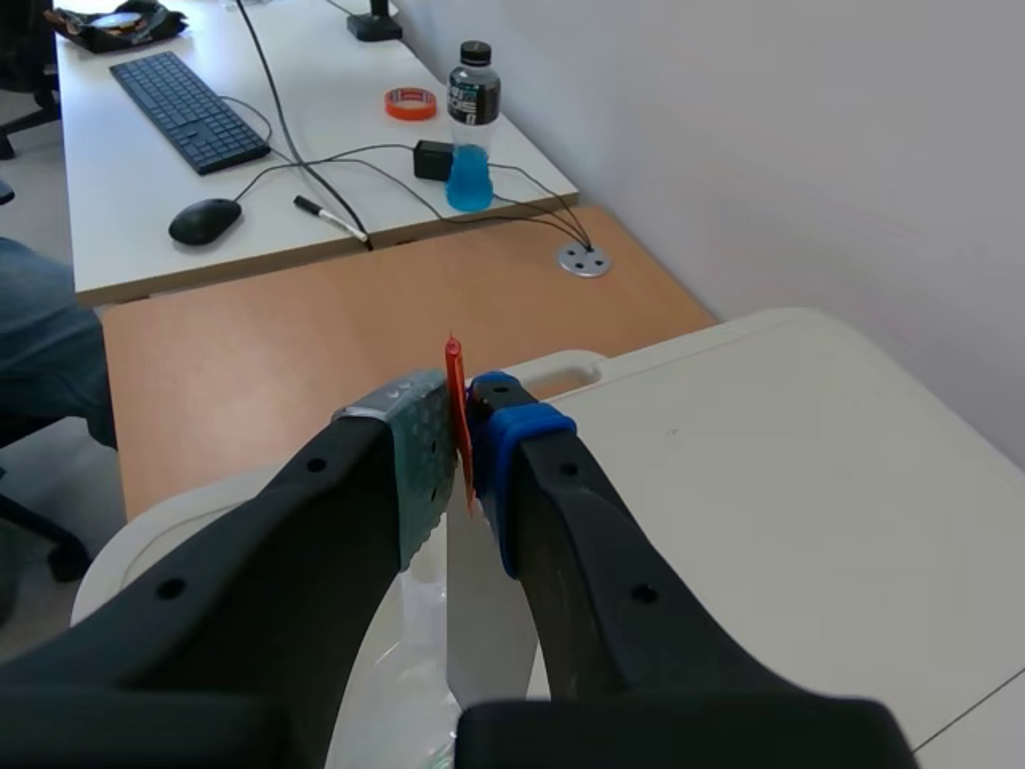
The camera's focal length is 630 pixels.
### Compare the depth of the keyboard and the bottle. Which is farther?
The keyboard.

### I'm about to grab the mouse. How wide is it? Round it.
Around 2 inches.

